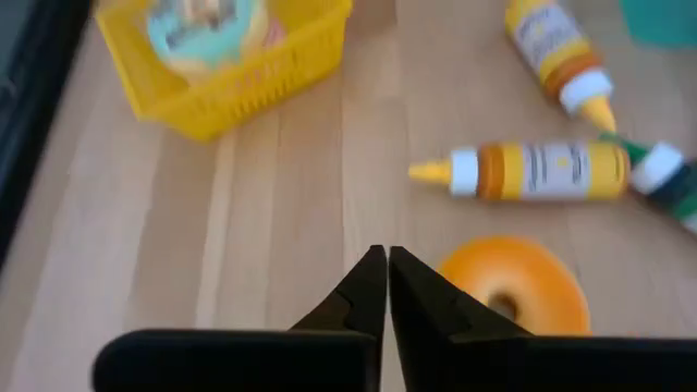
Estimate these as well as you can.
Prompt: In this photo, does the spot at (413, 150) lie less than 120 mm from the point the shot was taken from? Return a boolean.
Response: False

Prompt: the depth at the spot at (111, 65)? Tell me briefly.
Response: Somewhere near 306 mm.

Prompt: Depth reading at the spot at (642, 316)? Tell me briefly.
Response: Maybe 194 mm.

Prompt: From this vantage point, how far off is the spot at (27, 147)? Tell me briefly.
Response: About 269 mm from the camera.

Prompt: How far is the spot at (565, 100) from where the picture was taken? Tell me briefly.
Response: Maybe 232 mm.

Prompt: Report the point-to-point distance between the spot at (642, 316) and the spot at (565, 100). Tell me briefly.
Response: About 137 mm.

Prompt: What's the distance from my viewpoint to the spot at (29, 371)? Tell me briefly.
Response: 216 mm.

